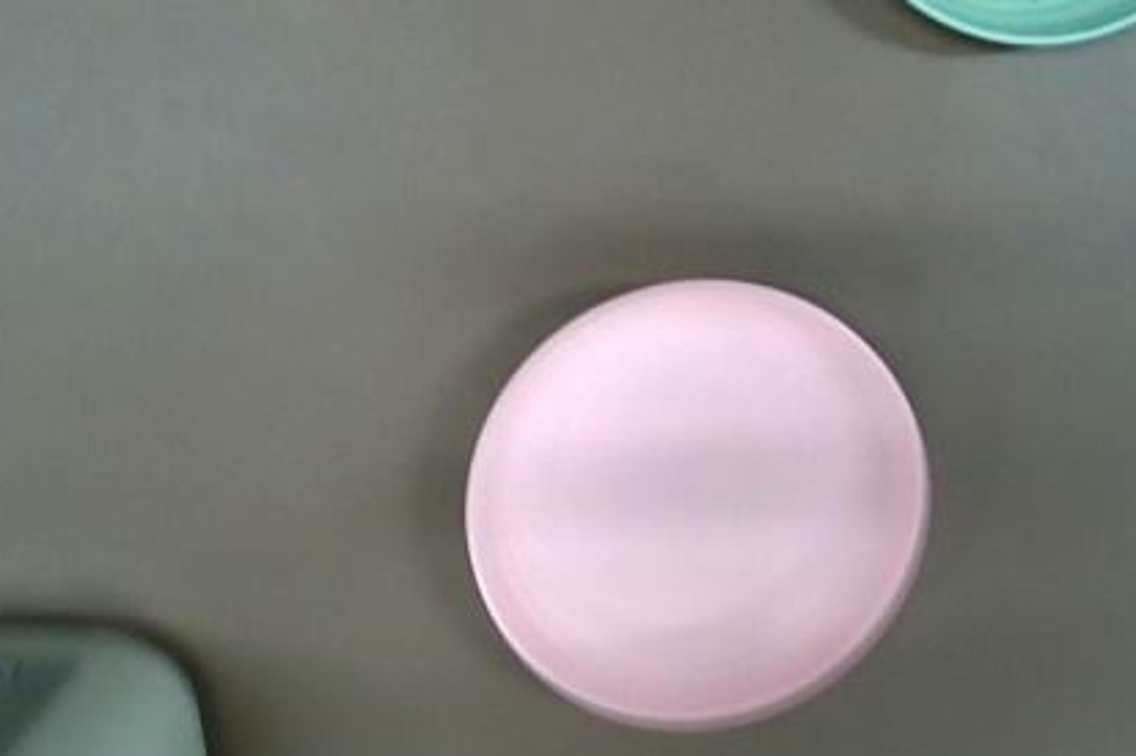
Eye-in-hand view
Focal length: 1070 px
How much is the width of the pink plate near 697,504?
0.203 meters
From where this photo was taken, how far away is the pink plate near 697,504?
0.481 meters
